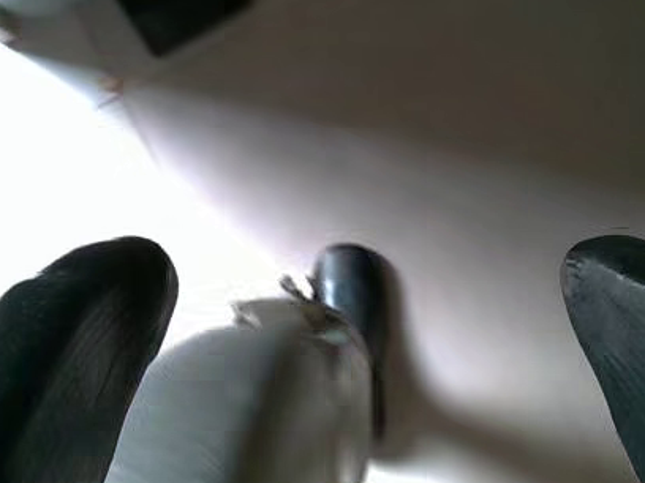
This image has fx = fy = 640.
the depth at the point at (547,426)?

62.1 cm

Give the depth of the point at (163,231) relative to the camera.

63.9 cm

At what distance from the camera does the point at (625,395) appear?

8.7 cm

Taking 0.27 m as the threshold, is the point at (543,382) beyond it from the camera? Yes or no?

yes

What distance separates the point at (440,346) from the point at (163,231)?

29.4 cm

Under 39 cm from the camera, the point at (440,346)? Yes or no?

no

